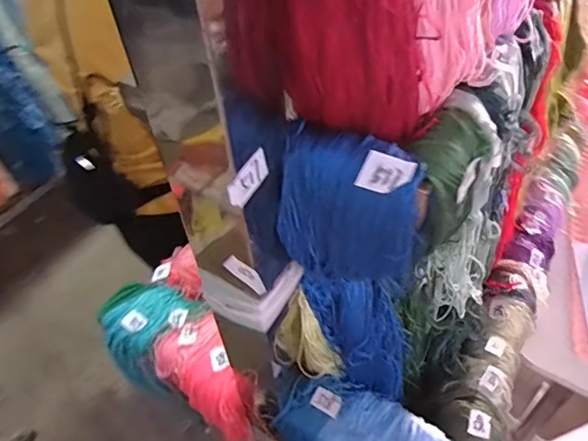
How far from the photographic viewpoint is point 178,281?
58.6 cm

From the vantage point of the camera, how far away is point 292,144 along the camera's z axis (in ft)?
0.883

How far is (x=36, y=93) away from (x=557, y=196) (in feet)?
4.233

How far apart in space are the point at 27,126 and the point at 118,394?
2.704 feet

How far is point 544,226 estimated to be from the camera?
65.7cm

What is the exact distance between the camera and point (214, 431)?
56.42 inches

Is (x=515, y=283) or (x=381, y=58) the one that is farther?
(x=515, y=283)

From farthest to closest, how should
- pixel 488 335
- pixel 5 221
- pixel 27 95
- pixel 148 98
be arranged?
pixel 5 221, pixel 27 95, pixel 148 98, pixel 488 335

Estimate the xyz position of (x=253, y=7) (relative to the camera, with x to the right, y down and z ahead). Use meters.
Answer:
(-0.019, -0.104, 0.231)

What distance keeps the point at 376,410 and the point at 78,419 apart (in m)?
1.388

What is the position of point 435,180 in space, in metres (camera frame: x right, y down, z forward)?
(0.077, -0.022, 0.247)

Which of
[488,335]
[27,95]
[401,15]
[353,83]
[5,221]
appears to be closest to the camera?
[401,15]

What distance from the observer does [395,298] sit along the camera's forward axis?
1.311ft

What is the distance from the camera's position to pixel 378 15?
206 mm

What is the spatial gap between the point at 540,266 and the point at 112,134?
0.677 metres

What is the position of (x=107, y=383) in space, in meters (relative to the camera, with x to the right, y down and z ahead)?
(-0.566, 0.502, 1.556)

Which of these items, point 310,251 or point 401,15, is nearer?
point 401,15

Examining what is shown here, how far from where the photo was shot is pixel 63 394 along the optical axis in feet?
5.245

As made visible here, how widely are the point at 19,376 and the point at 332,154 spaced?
169.1 cm

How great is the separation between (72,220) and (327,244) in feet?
5.430

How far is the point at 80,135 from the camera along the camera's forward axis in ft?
2.851

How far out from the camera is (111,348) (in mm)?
531

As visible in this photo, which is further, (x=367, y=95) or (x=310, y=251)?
(x=310, y=251)
